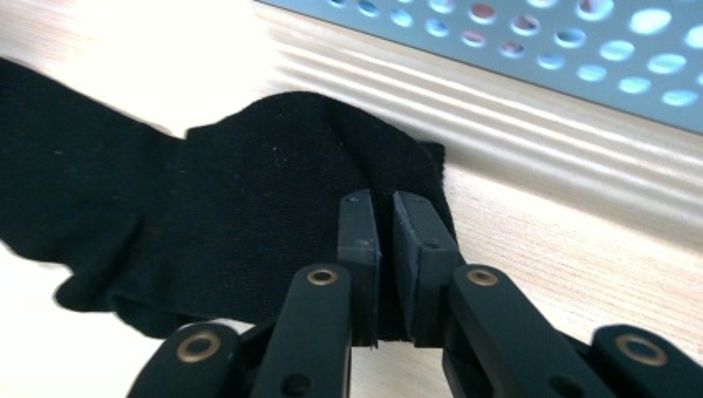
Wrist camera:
How far are point (126, 77) and point (460, 320) from each other?
a) 0.201 meters
b) 0.415 meters
c) 1.771 meters
d) 0.858 meters
Answer: a) 0.201 meters
Give me the range from the camera to point (126, 77).
a) 0.089 meters
b) 0.392 meters
c) 0.187 meters
Answer: c) 0.187 meters
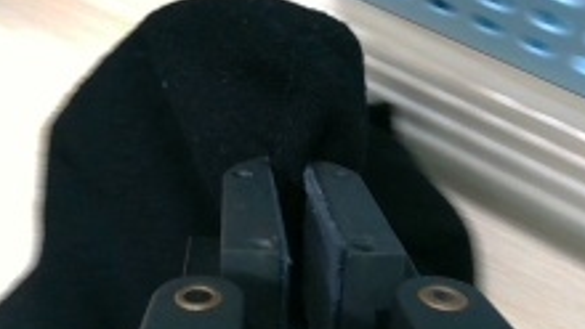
How far are point (440, 128) and point (519, 325) from each other?
a) 0.064 meters
b) 0.121 meters
c) 0.034 meters
Answer: a) 0.064 meters
Give me the range from the camera to point (344, 75).
a) 0.031 meters
b) 0.015 meters
c) 0.135 meters
d) 0.065 meters
Answer: c) 0.135 meters
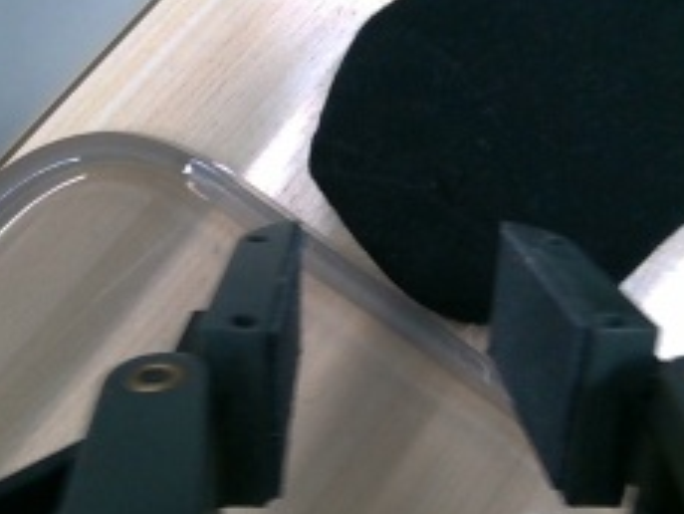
How far are point (476, 13) and point (347, 407) from each other?
a) 0.145 meters
b) 0.095 meters
Answer: b) 0.095 meters
Give me the range from the camera to point (476, 13).
a) 0.064 meters
b) 0.099 meters
c) 0.042 meters
d) 0.153 meters
Answer: d) 0.153 meters
